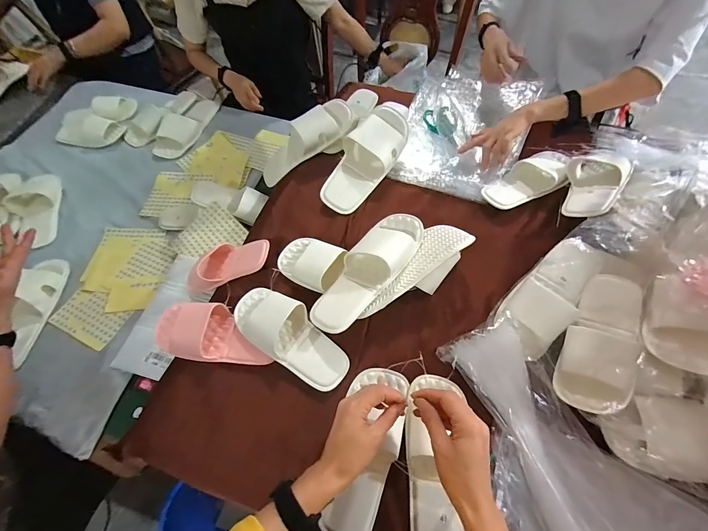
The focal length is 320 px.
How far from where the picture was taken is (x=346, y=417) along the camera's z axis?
0.390 m

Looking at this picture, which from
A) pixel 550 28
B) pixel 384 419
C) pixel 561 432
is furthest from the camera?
pixel 550 28

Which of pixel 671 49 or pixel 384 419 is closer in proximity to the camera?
pixel 384 419

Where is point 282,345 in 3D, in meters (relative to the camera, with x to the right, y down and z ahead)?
(-0.125, 0.139, 0.563)

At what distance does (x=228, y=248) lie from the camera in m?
0.705

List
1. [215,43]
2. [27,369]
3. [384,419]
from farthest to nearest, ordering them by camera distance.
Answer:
[215,43] → [27,369] → [384,419]

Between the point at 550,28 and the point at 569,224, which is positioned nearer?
the point at 569,224

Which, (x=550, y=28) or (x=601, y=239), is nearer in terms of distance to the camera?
(x=601, y=239)

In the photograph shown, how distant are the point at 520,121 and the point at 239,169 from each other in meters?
0.717

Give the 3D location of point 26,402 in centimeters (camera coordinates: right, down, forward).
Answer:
(-63.5, 26.5, 62.6)

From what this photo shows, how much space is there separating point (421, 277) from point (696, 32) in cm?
68.9

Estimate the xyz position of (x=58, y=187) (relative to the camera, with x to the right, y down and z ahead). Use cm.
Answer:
(-82.7, -21.7, 90.4)

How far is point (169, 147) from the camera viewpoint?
3.182ft

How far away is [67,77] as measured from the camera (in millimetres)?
1146

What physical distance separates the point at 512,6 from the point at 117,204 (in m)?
1.221

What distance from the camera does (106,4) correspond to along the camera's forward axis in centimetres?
115.3

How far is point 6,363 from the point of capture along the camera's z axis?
558mm

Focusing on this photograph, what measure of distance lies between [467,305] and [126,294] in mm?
760

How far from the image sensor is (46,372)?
0.692m

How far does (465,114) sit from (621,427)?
0.717 meters

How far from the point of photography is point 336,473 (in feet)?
1.180

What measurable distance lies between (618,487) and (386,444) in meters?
0.329

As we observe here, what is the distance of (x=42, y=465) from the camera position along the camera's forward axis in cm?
61.8
